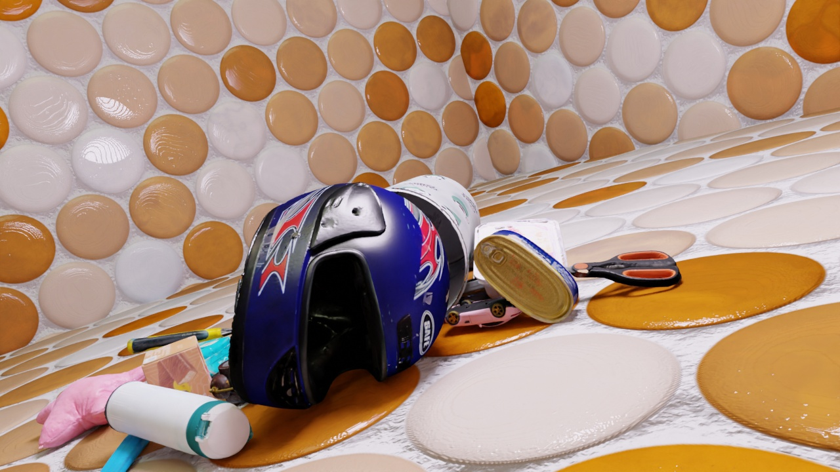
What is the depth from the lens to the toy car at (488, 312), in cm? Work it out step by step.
Opposite edges: (446, 318), (522, 312)
Actual size parallel to the image plane ≈ 10.8 cm
Apparent size = sqrt((522 - 446)^2 + (318 - 312)^2) = 76 px
Focal length ≈ 600 px
Depth = focal length * actual size / apparent size = 600 * 10.8 / 76 = 85.3 cm
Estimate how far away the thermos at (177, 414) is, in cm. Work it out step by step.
Opposite edges: (107, 401), (249, 438)
Actual size parallel to the image plane ≈ 17.7 cm
Apparent size = sqrt((249 - 107)^2 + (438 - 401)^2) = 147 px
Depth = focal length * actual size / apparent size = 600 * 17.7 / 147 = 72.2 cm
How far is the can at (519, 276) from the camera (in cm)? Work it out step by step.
Opposite edges: (480, 240), (572, 311)
Actual size parallel to the image plane ≈ 15.4 cm
Apparent size = sqrt((572 - 480)^2 + (311 - 240)^2) = 116 px
Depth = focal length * actual size / apparent size = 600 * 15.4 / 116 = 79.7 cm
